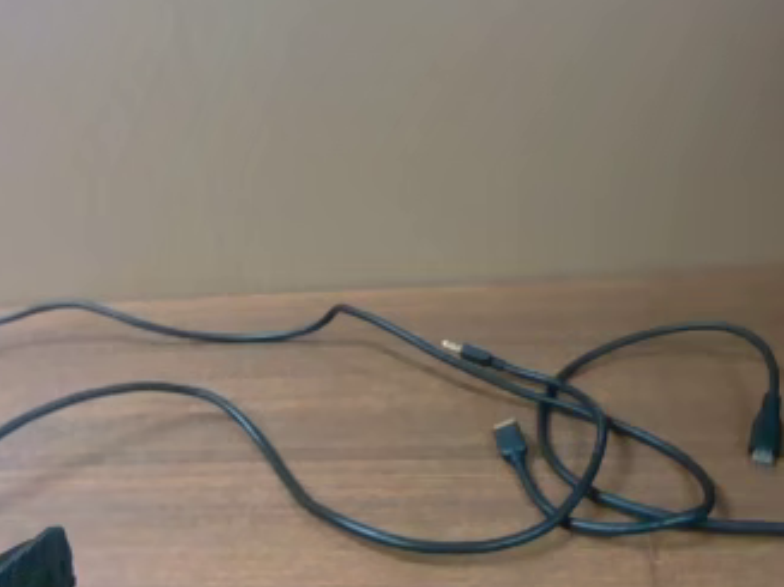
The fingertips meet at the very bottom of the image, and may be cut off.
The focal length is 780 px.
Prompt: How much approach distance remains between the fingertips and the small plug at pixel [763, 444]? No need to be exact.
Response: 26 cm

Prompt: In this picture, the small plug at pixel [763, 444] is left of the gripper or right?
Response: right

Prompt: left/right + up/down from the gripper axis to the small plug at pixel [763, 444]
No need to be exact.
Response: right: 16 cm and down: 16 cm

